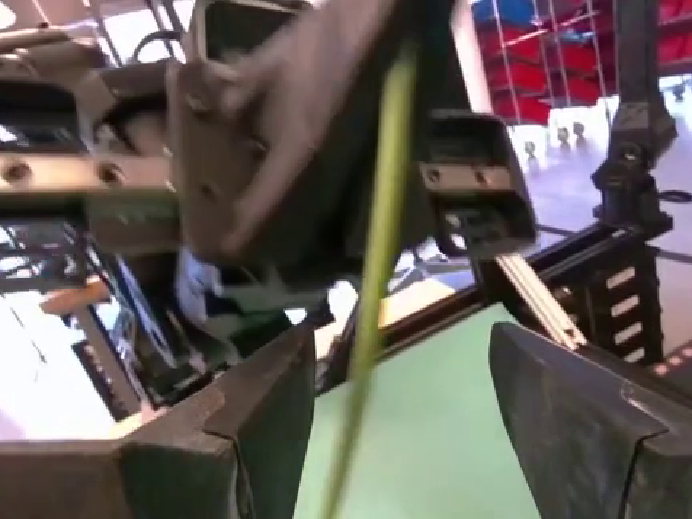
Prompt: Tell me the distance from the camera to the surface at (127, 431). (in m)
Response: 0.579

Prompt: Please determine whether the surface at (343, 276) is closer to the camera than the surface at (310, 198).
Response: No

Prompt: The surface at (678, 67) vs the surface at (675, 332): is the first one farther from the camera?
Response: Yes

